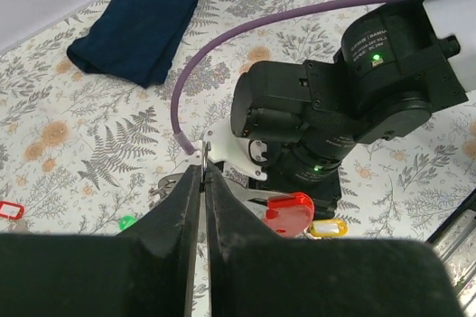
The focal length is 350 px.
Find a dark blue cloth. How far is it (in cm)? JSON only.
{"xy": [131, 43], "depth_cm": 61.4}
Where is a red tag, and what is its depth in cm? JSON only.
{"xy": [9, 210], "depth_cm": 49.9}
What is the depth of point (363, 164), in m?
0.495
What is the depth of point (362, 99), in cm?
24.6
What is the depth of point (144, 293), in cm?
4.4
